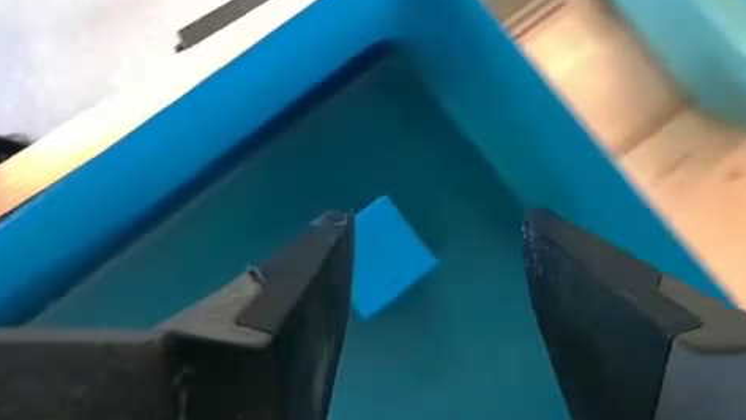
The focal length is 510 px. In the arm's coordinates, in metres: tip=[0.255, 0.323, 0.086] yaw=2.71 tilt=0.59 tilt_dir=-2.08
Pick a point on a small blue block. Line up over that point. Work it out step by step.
Small blue block: at (390, 259)
Where the gripper would land: (422, 245)
Gap right in the image ≈ -0.011 m
Gap up in the image ≈ -0.005 m
Image right, in the arm's axes = (cos(yaw), sin(yaw)) = (cos(2.71), sin(2.71)) = (-0.908, 0.418)
Image up, in the arm's axes = (-sin(yaw), cos(yaw)) = (-0.418, -0.908)
Move = gap right × image right + gap up × image up = -0.011 × (-0.908, 0.418) + (-0.005) × (-0.418, -0.908) = (0.012, 0.000) m
New position = tip + move = (0.255, 0.323) + (0.012, 0.000) = (0.267, 0.323) m
Length of the move = √(0.012² + 0.000²) = 0.012 m
Lined up to begin with (within 0.02 m)? 0.012 < 0.02, so yes
